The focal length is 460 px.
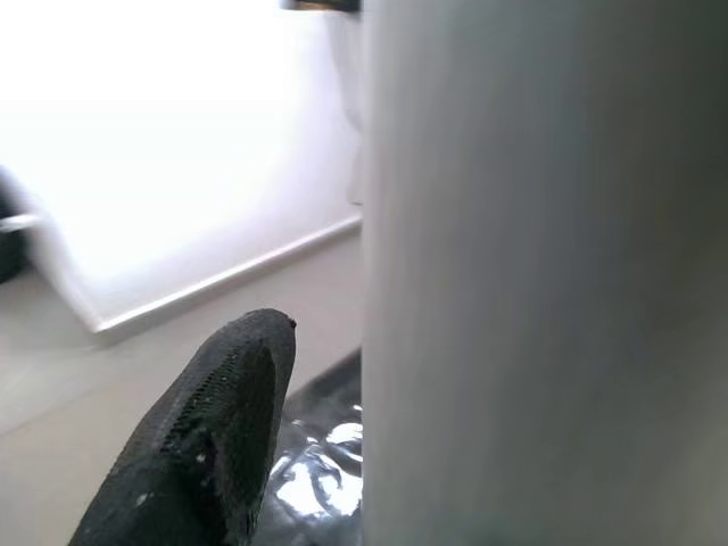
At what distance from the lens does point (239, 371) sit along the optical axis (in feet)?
0.247

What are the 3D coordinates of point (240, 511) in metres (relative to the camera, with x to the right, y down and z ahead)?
(-0.019, 0.037, 0.071)

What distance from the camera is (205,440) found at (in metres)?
0.065

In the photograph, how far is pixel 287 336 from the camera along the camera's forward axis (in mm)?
93

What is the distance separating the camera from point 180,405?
0.067 m

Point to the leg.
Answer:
(545,273)

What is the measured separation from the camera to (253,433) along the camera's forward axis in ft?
0.248

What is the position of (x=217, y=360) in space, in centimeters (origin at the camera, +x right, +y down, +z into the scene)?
(-2.4, 1.5, 7.5)

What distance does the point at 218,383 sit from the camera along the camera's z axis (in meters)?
0.071

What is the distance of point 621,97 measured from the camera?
0.144 meters

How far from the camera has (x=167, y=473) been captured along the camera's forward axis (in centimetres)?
6.1
